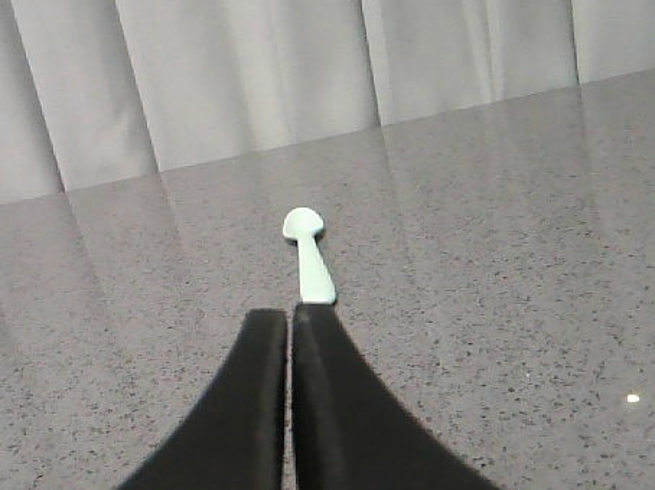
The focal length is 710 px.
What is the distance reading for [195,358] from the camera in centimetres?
42.4

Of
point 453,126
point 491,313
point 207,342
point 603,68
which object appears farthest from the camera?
point 603,68

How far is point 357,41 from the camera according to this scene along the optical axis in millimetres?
810

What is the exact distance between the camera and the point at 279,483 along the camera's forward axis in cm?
7.8

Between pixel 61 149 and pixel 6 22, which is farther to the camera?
pixel 61 149

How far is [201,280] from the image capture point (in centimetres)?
52.5

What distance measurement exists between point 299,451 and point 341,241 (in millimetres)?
436

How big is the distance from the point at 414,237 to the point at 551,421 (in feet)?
0.727

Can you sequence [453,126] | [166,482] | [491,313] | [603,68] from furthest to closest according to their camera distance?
[603,68] > [453,126] > [491,313] > [166,482]

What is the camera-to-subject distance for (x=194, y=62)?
2.666ft

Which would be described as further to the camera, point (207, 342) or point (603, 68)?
point (603, 68)

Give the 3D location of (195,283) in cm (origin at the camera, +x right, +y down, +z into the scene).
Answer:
(-9.7, 2.8, 52.4)

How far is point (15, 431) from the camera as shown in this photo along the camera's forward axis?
39.1 centimetres

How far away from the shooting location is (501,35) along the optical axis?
0.804 meters

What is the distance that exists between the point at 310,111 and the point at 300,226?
316 millimetres

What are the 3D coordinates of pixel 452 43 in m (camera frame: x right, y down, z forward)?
(0.145, -0.233, 0.823)

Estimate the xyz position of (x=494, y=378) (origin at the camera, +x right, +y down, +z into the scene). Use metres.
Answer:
(0.078, 0.062, 0.352)

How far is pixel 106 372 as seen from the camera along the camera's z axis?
0.429 m

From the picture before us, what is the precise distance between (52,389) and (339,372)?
1.221ft

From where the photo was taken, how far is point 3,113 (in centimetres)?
82.5

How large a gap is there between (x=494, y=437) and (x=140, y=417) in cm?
17.9

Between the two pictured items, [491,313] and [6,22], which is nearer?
[491,313]

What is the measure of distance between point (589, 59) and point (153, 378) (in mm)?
640
